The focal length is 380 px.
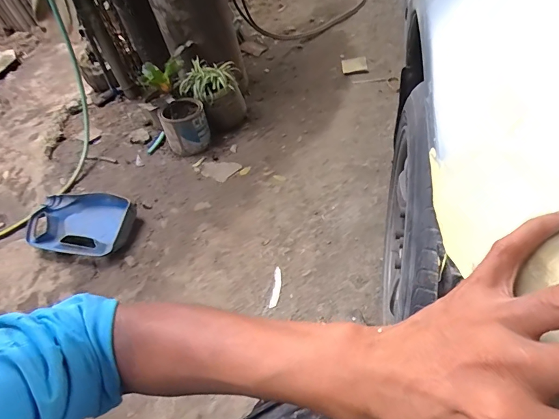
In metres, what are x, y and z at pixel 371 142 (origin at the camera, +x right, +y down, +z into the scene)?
(0.329, -0.239, 1.325)

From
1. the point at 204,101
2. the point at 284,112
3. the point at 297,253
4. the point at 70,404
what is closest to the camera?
the point at 70,404

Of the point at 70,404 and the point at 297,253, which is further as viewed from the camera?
the point at 297,253

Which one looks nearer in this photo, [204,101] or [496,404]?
[496,404]

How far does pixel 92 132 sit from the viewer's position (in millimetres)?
1579

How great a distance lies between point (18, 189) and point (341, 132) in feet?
3.888

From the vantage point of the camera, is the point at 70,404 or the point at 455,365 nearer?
the point at 455,365

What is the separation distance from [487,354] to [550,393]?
0.026 meters

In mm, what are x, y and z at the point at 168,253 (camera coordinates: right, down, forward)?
(-320, 128, 1126)

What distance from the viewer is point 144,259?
1128 millimetres

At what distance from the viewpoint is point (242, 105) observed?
56.26 inches

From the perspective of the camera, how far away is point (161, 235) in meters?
1.170

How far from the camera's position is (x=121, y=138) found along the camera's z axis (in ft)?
5.062

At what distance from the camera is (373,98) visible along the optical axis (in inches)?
59.88

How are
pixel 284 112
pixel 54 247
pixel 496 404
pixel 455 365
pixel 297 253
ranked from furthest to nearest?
pixel 284 112 > pixel 54 247 > pixel 297 253 > pixel 455 365 > pixel 496 404

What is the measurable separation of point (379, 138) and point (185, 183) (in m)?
0.694

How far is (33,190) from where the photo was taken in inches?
55.27

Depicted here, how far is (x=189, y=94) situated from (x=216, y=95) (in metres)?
0.100

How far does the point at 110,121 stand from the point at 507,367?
1752 mm

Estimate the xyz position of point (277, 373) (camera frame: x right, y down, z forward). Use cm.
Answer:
(-0.1, 9.9, 22.9)

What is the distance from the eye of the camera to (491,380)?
0.151 meters

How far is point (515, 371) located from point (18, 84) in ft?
8.410

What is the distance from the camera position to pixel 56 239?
1158mm
